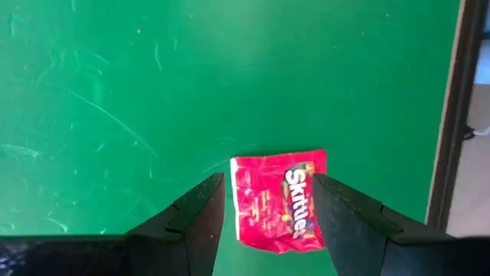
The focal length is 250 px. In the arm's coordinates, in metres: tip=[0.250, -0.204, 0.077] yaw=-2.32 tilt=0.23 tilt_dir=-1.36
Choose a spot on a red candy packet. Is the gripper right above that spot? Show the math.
Red candy packet: pixel (279, 200)
Where the gripper would land: (247, 148)
Offset right in the picture ~ 0.024 m
Offset up in the picture ~ -0.040 m
Picture right, in the arm's axes = (cos(yaw), sin(yaw)) = (cos(-2.32), sin(-2.32)) = (-0.681, -0.732)
Picture up, in the arm's axes = (-sin(yaw), cos(yaw)) = (0.732, -0.681)
Move = offset right * picture right + offset up * picture up = 0.024 * (-0.681, -0.732) + (-0.040) * (0.732, -0.681) = (-0.046, 0.010) m
Goal = tip + move = (0.250, -0.204) + (-0.046, 0.010) = (0.204, -0.194) m
Distance to move = sqrt((-0.046)**2 + 0.010**2) = 0.047 m
Lined up (within 0.02 m)? 0.047 >= 0.02, so no
